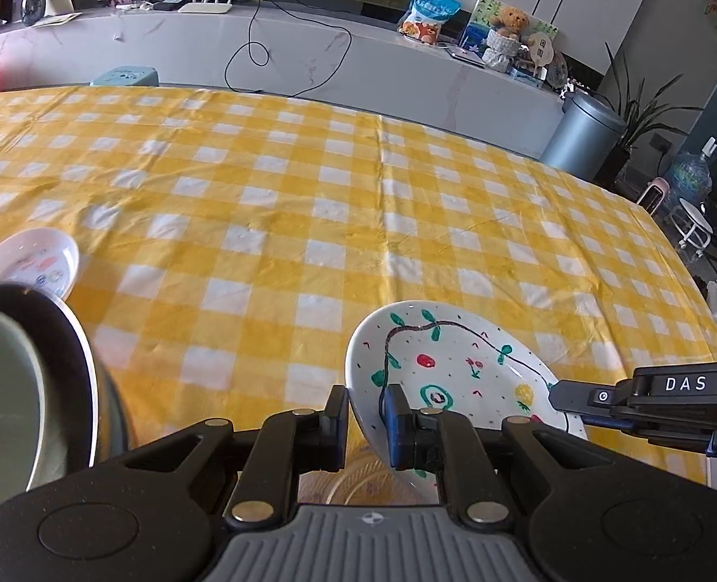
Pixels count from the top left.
Query: nearer the camera? the spot at (696, 226) or the spot at (134, 190)
A: the spot at (134, 190)
B: the spot at (696, 226)
Result: A
Query: Answer this for the image: the spot at (591, 292) closer to the camera than the spot at (382, 2)?
A: No
B: Yes
Result: B
Query: Find the distance between the spot at (429, 558) and the camera.
A: 3cm
B: 5cm
Result: B
